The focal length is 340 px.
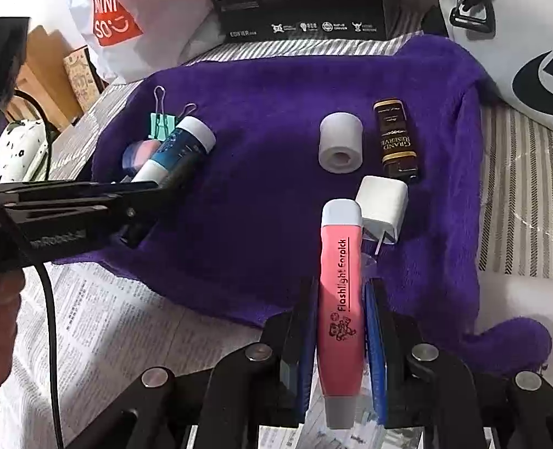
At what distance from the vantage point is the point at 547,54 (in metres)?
0.142

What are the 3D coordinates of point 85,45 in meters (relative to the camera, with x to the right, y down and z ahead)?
(-0.515, -0.430, 0.677)

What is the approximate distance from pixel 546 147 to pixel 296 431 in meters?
0.253

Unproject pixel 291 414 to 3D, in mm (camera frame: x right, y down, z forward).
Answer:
(2, 43, 68)

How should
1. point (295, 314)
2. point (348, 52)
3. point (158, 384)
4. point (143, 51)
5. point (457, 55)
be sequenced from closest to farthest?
point (158, 384) < point (295, 314) < point (457, 55) < point (348, 52) < point (143, 51)

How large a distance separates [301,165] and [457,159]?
11.0 cm

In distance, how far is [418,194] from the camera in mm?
197

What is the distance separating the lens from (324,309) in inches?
4.42

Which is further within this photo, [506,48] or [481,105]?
[481,105]

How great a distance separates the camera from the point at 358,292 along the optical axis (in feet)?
0.374

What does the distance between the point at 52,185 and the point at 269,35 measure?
11.85 inches

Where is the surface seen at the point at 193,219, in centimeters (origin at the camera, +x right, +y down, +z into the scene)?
(-6.3, -0.3, 24.9)

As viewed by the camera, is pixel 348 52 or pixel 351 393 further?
pixel 348 52

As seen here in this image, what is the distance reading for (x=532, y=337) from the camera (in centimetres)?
11.3

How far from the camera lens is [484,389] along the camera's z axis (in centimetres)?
6.2

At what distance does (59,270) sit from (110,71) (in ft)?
1.009

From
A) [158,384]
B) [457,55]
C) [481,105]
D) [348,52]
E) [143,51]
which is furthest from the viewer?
[143,51]

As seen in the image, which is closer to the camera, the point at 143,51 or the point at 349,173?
the point at 349,173

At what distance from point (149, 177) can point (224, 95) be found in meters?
0.123

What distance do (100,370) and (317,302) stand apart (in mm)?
199

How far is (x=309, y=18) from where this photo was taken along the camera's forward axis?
323 millimetres

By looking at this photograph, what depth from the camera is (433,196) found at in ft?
0.632

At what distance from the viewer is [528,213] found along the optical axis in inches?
6.65
